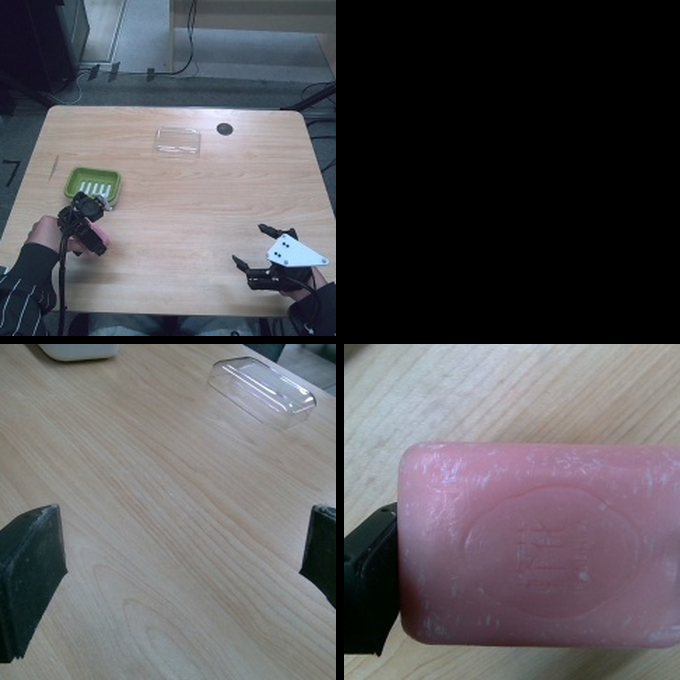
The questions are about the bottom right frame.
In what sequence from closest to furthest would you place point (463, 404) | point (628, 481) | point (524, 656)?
point (628, 481), point (463, 404), point (524, 656)

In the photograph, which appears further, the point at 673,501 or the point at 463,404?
the point at 463,404

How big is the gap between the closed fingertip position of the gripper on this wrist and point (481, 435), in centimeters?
4.3

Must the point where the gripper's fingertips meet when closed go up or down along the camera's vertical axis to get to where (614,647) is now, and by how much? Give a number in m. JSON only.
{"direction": "down", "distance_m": 0.026}

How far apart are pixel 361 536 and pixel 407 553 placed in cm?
1.2

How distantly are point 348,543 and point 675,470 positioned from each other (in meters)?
0.08

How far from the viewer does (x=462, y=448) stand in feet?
0.23

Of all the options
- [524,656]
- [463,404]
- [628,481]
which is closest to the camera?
[628,481]

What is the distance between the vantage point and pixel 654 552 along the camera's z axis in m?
0.07

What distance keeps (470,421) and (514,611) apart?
7.7cm

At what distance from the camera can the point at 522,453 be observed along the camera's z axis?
7.0 cm

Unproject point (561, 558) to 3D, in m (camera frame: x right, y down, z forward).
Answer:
(0.012, 0.011, 0.071)

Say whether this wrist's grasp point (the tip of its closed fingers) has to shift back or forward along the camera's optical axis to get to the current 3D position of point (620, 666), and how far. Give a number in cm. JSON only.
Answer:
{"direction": "forward", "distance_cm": 3.4}

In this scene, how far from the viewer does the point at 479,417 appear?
4.67 inches

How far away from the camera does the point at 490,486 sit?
0.226ft

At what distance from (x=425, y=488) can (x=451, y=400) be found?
61mm

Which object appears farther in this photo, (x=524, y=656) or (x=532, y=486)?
(x=524, y=656)

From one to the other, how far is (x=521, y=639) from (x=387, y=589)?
1.38 inches

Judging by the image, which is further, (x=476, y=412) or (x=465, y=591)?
(x=476, y=412)

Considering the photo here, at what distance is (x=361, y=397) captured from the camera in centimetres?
11.7

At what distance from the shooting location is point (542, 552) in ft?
0.23

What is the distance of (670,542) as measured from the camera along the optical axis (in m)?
0.07

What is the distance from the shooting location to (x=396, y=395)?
0.12 metres

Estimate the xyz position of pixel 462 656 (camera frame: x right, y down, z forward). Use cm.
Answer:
(-2.4, 7.0, 14.6)

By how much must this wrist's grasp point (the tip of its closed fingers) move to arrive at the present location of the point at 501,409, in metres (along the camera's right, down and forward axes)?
(-0.014, -0.047, 0.005)

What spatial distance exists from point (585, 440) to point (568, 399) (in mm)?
17

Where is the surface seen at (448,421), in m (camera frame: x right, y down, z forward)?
(-0.025, -0.036, 0.119)
